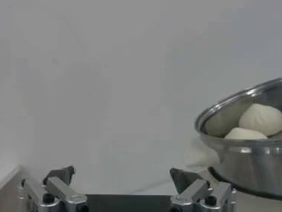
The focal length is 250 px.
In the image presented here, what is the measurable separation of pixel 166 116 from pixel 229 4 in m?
0.34

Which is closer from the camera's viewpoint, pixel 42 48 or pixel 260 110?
pixel 260 110

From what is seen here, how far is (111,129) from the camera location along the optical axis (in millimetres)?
706

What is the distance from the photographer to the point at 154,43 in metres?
0.69

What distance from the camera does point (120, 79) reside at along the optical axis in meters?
0.69

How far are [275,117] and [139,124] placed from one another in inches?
13.55

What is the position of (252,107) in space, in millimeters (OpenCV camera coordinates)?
(207, 3, 488)

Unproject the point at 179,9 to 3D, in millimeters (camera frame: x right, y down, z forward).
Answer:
(99, -257, 683)

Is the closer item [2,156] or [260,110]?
[260,110]

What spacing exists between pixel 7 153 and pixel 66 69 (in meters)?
0.31

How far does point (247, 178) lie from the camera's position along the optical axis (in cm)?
31.2

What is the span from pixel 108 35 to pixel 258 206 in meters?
0.54

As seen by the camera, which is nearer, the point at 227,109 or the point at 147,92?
the point at 227,109

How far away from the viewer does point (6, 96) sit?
681 mm

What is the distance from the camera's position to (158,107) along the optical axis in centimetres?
70.7

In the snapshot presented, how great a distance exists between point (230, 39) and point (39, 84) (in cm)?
54.4

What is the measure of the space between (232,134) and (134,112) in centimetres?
35.2

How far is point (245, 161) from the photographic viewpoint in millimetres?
306

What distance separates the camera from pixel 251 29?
698 mm

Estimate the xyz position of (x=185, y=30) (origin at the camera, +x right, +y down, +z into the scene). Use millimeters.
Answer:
(118, -203, 690)

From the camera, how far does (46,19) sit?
26.28 inches
